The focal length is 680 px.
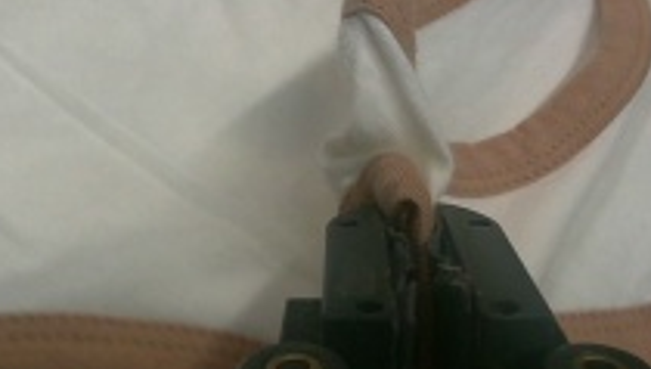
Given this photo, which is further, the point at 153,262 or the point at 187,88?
the point at 187,88

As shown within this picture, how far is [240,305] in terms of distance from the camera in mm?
118

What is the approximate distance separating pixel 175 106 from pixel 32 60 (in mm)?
32

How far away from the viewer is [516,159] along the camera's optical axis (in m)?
0.143

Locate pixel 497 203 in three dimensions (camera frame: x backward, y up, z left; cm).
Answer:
(-13.9, -0.4, -3.6)

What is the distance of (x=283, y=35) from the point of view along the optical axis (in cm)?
16.1

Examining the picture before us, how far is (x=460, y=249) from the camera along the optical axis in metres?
0.092

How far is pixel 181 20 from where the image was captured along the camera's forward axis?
0.160 m

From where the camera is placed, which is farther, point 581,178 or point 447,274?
point 581,178

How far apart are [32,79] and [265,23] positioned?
0.174 feet

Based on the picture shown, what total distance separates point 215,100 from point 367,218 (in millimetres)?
57

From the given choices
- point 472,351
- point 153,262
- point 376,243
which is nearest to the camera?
point 472,351

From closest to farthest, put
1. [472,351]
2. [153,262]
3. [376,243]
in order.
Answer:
[472,351] < [376,243] < [153,262]

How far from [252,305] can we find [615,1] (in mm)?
126

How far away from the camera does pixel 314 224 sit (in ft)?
0.418

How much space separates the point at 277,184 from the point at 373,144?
0.028m

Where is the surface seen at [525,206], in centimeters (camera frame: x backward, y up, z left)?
(-14.0, -0.5, -4.2)

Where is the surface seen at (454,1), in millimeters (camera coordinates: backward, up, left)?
(-169, 45, -32)

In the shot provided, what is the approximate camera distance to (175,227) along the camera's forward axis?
12.6cm

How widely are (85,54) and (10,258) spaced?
0.052 metres

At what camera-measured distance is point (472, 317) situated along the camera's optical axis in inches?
3.02

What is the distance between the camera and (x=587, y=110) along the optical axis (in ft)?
0.509

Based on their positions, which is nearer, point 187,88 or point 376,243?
point 376,243
